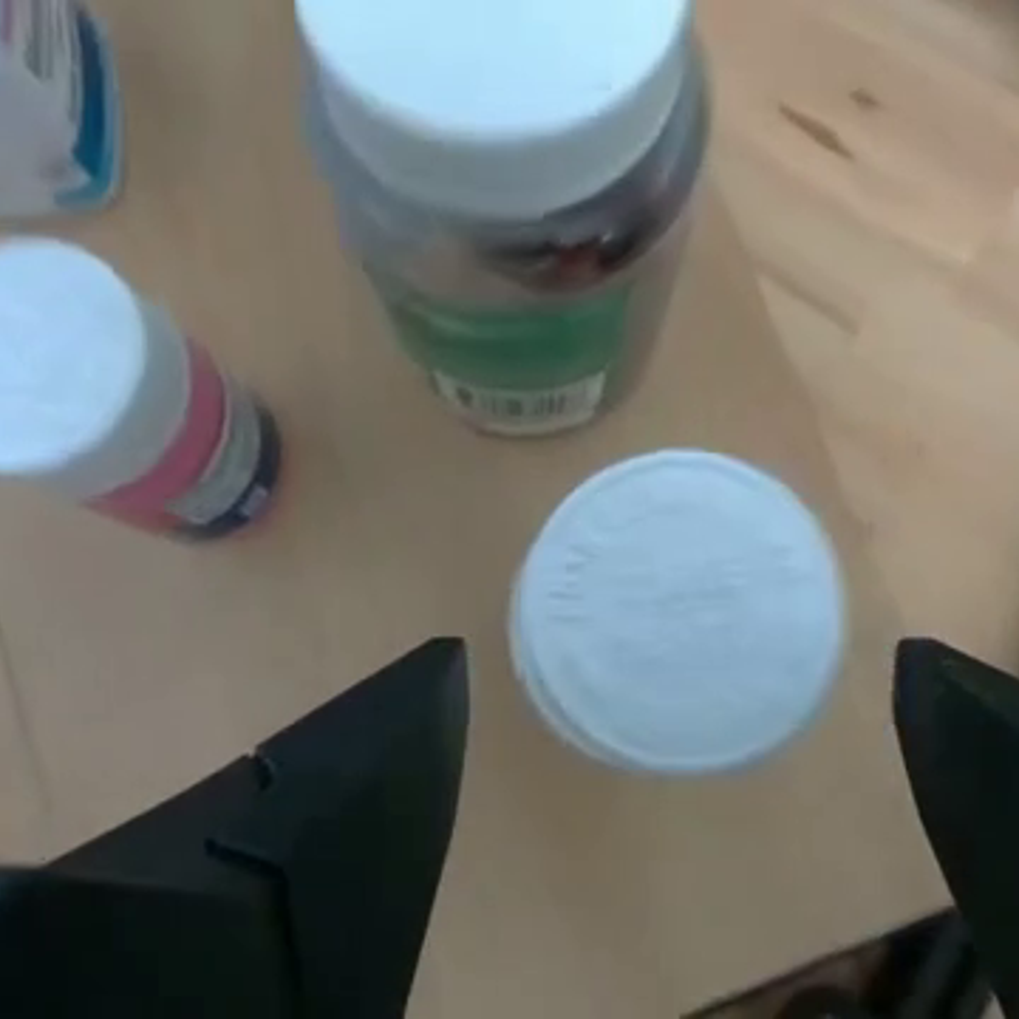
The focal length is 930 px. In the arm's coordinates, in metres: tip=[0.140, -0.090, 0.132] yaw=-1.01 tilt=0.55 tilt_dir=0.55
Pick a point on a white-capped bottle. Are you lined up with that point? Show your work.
White-capped bottle: pixel (675, 607)
Going straight down, the gripper lands at: (687, 673)
Offset right in the image ≈ -0.002 m
Offset up in the image ≈ 0.008 m
Image right, in the arm's axes = (cos(yaw), sin(yaw)) = (cos(-1.01), sin(-1.01)) = (0.532, -0.847)
Image up, in the arm's axes = (-sin(yaw), cos(yaw)) = (0.847, 0.532)
Move = offset right × image right + offset up × image up = -0.002 × (0.532, -0.847) + 0.008 × (0.847, 0.532) = (0.006, 0.006) m
Goal = tip + move = (0.140, -0.090) + (0.006, 0.006) = (0.146, -0.084) m
Length of the move = √(0.006² + 0.006²) = 0.008 m
Lined up (within 0.02 m)? 0.008 < 0.02, so yes
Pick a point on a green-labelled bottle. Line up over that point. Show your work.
Green-labelled bottle: pixel (505, 199)
Going straight down, the gripper lands at: (687, 673)
Offset right in the image ≈ -0.023 m
Offset up in the image ≈ 0.059 m
Image right, in the arm's axes = (cos(yaw), sin(yaw)) = (cos(-1.01), sin(-1.01)) = (0.532, -0.847)
Image up, in the arm's axes = (-sin(yaw), cos(yaw)) = (0.847, 0.532)
Move = offset right × image right + offset up × image up = -0.023 × (0.532, -0.847) + 0.059 × (0.847, 0.532) = (0.038, 0.051) m
Goal = tip + move = (0.140, -0.090) + (0.038, 0.051) = (0.178, -0.039) m
Length of the move = √(0.038² + 0.051²) = 0.064 m
Lined up already (within 0.02 m)? 0.064 ≥ 0.02, so no
